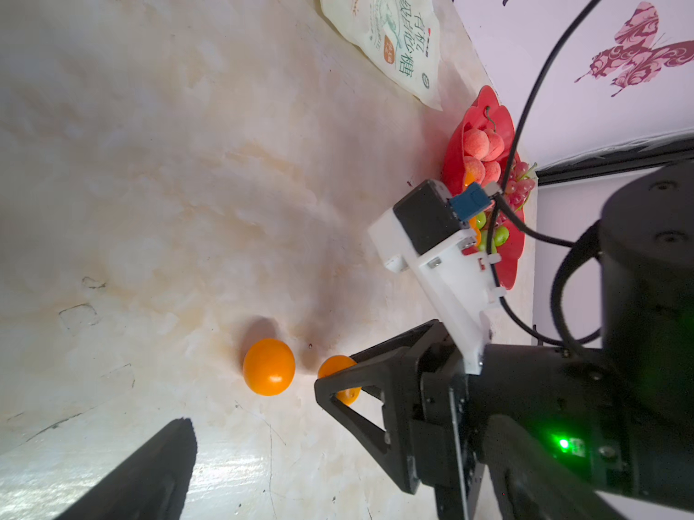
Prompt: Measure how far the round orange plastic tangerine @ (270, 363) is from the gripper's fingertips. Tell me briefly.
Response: About 10.0cm from the round orange plastic tangerine @ (270, 363).

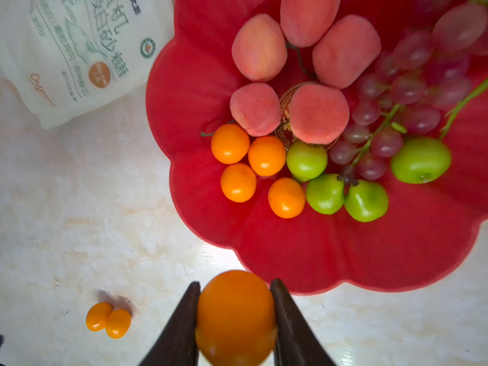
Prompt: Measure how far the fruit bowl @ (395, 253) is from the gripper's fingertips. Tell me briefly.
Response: About 13.0cm from the fruit bowl @ (395, 253).

